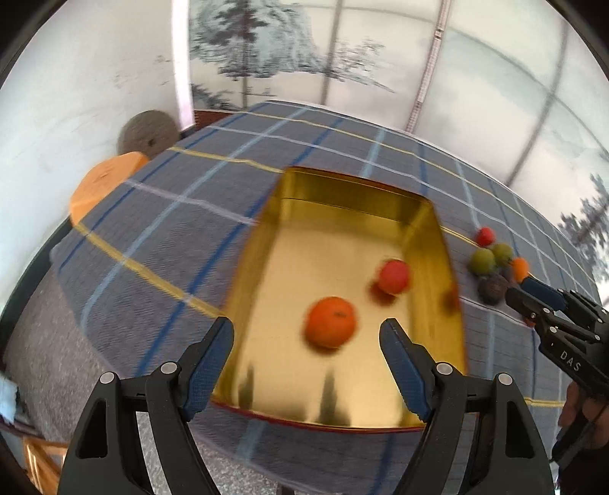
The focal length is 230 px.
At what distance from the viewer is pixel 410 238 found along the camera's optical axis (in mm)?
263

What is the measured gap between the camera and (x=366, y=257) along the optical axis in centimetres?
23.9

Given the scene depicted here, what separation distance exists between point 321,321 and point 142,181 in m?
0.337

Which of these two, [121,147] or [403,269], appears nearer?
[403,269]

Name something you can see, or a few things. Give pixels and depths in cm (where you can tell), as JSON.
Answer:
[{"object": "blue plaid tablecloth", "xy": [160, 228], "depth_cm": 23.4}, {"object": "gold metal tray", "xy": [266, 243]}, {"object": "red apple", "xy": [394, 275], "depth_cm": 19.7}]

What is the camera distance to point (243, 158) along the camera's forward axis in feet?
1.099

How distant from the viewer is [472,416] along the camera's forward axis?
5.46 inches

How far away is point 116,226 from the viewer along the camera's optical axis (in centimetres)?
22.9

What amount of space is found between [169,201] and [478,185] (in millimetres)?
595

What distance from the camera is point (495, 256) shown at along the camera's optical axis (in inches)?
9.90

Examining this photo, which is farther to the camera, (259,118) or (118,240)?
(259,118)

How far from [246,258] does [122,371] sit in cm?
15.3

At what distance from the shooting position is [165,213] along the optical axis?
24.9 cm

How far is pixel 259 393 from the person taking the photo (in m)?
0.150

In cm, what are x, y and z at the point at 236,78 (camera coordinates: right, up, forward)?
(-40.5, 105.1, 103.3)

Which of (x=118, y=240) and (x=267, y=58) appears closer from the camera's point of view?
(x=118, y=240)

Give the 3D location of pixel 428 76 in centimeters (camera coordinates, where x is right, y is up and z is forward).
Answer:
(44.8, 65.6, 56.5)

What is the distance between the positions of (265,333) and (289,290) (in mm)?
46
